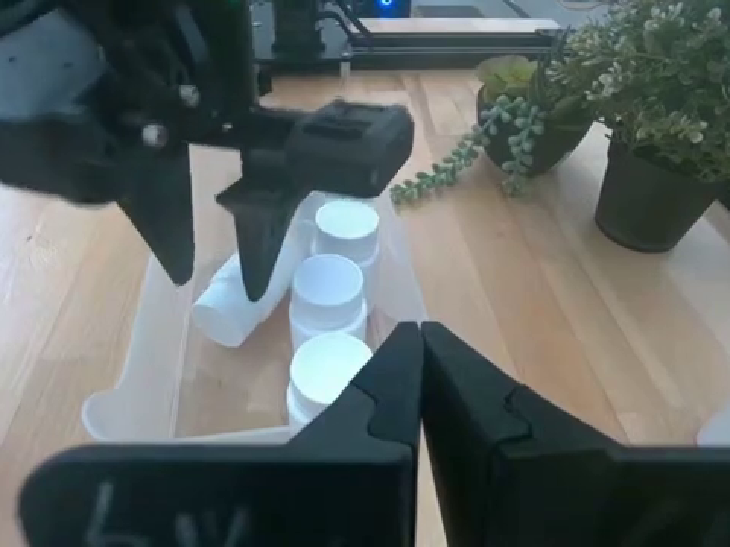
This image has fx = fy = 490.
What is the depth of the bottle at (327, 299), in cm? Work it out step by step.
True span ≈ 3.5 cm
Edge pixels: (291, 304), (362, 296)
Apparent span = √((362 − 291)² + (304 − 296)²) = 71 px
Depth = focal length × true span / apparent span = 490 × 3.5 / 71 = 24.2 cm
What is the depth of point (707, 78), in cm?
25.4
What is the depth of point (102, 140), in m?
0.14
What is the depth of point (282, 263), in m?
0.28
